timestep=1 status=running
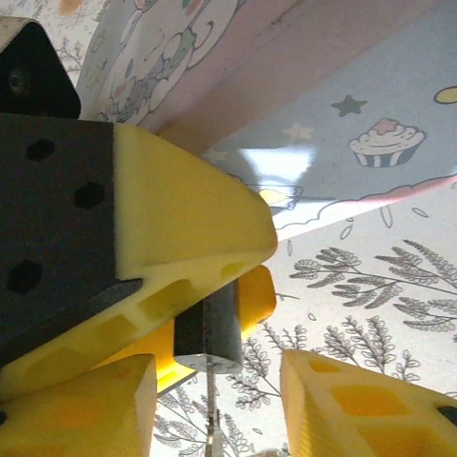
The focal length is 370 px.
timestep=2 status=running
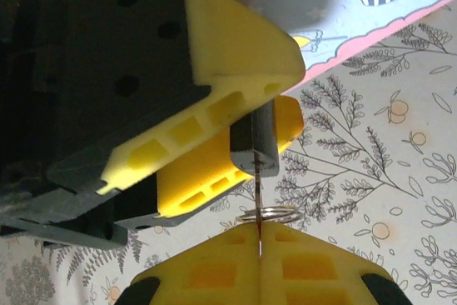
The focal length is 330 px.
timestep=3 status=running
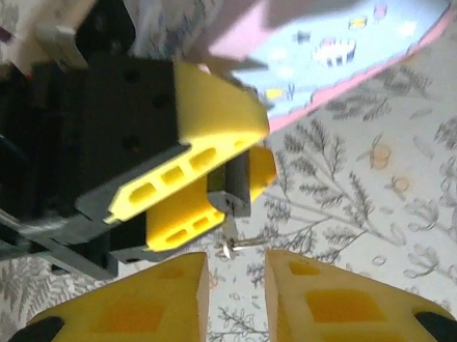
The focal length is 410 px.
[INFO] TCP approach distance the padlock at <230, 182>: 56 mm
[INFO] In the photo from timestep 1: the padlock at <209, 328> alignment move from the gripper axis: left: 2 mm, up: 17 mm
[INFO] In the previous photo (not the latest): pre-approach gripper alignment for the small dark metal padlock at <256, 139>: left: 1 mm, up: 25 mm
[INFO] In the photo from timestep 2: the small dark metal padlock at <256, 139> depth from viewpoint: 94 mm
